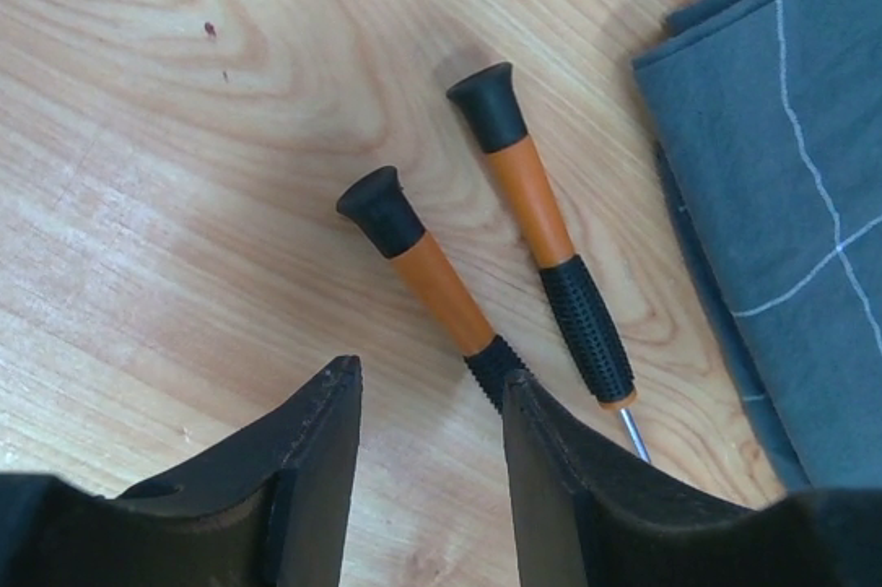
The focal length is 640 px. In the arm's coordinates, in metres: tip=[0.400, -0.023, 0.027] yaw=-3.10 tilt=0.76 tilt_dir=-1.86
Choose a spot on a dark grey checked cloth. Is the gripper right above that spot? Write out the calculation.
Dark grey checked cloth: at (793, 91)
Spot straight below the gripper: (415, 365)
Error right in the image ≈ 0.085 m
Error up in the image ≈ 0.070 m
Image right, in the arm's axes = (cos(yaw), sin(yaw)) = (cos(-3.10), sin(-3.10)) = (-0.999, -0.042)
Image up, in the arm's axes = (-sin(yaw), cos(yaw)) = (0.042, -0.999)
Move = error right × image right + error up × image up = 0.085 × (-0.999, -0.042) + 0.070 × (0.042, -0.999) = (-0.082, -0.074) m
Goal = tip + move = (0.400, -0.023) + (-0.082, -0.074) = (0.318, -0.097) m
Length of the move = √((-0.082)² + (-0.074)²) = 0.110 m
Lined up (within 0.02 m)? 0.110 ≥ 0.02, so no
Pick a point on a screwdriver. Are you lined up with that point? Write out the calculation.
Screwdriver: at (485, 100)
Spot straight below the gripper: (415, 365)
Error right in the image ≈ 0.011 m
Error up in the image ≈ 0.064 m
Image right, in the arm's axes = (cos(yaw), sin(yaw)) = (cos(-3.10), sin(-3.10)) = (-0.999, -0.042)
Image up, in the arm's axes = (-sin(yaw), cos(yaw)) = (0.042, -0.999)
Move = error right × image right + error up × image up = 0.011 × (-0.999, -0.042) + 0.064 × (0.042, -0.999) = (-0.008, -0.064) m
Goal = tip + move = (0.400, -0.023) + (-0.008, -0.064) = (0.392, -0.087) m
Length of the move = √((-0.008)² + (-0.064)²) = 0.064 m
Lined up (within 0.02 m)? 0.064 ≥ 0.02, so no
